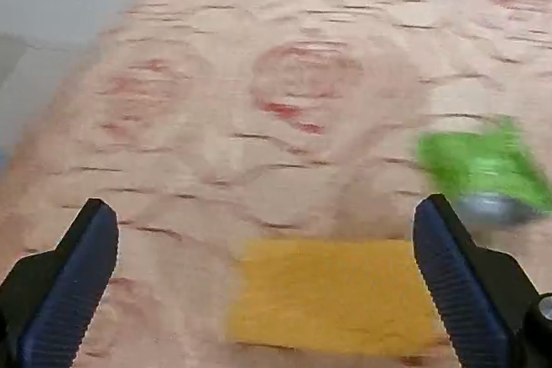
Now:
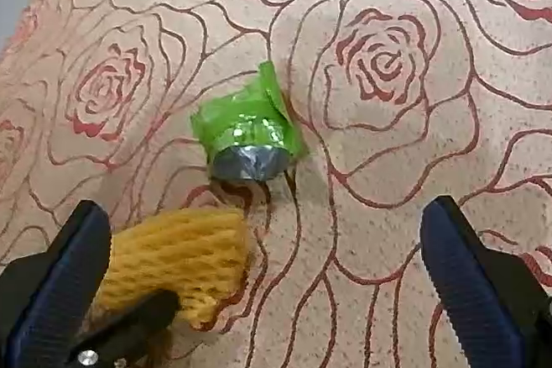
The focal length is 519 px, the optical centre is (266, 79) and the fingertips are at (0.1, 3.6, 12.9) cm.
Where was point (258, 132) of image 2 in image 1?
[508, 183]
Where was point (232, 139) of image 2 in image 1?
[483, 181]
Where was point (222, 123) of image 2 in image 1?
[472, 162]
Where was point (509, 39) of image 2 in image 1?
out of view
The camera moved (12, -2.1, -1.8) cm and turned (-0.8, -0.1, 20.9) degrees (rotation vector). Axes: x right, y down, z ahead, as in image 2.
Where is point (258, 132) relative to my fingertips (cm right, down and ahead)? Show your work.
In image 1: (508, 183)
Lens distortion: too large to triangulate
Estimated depth: about 21.8 cm
Right of the camera = (x - centre x) * depth / focal length = (258 - 266) * 21.8 / 519 = -0.3 cm
Down from the camera = (y - centre y) * depth / focal length = (132 - 79) * 21.8 / 519 = 2.2 cm
From the fingertips = (right, down, depth) - fingertips = (-0.3, 2.2, 21.8) - (0.1, 3.6, 12.9) = (-0.4, -1.4, 8.9) cm
Would the fingertips close on that exact spot? no
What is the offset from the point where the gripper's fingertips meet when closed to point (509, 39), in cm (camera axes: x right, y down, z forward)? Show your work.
In image 1: out of view, so can't triangulate
Estimated depth: about 22.1 cm
Right of the camera: about 11.3 cm
Down from the camera: about -1.9 cm
From the fingertips = (right, down, depth) - fingertips = (11.3, -1.9, 22.1) - (0.1, 3.6, 12.9) = (11.2, -5.5, 9.2) cm
Would the fingertips close on that exact spot? no
